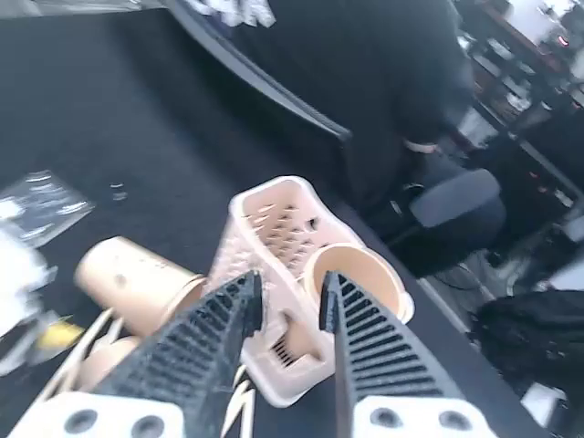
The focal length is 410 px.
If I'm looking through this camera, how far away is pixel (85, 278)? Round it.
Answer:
Its depth is about 36 centimetres.
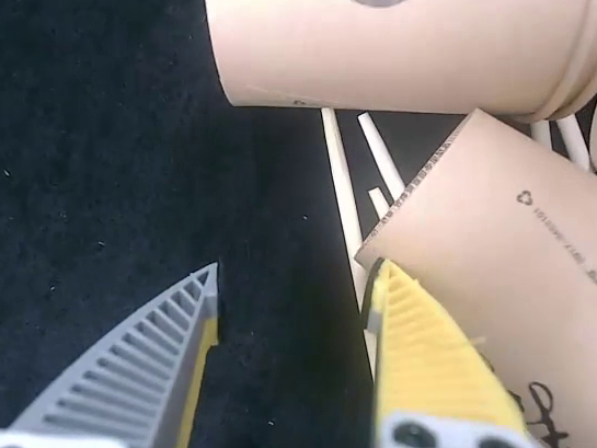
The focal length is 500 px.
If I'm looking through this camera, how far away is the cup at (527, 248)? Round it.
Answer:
Its depth is about 12 centimetres.
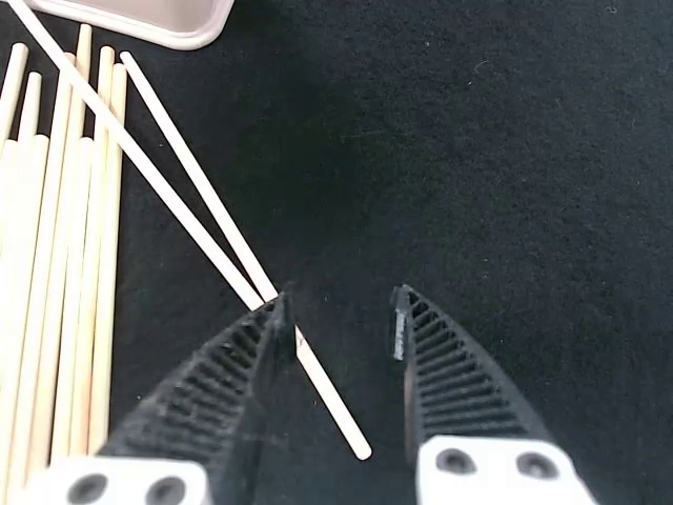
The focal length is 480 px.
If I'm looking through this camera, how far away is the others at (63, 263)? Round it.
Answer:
Its depth is about 18 centimetres.
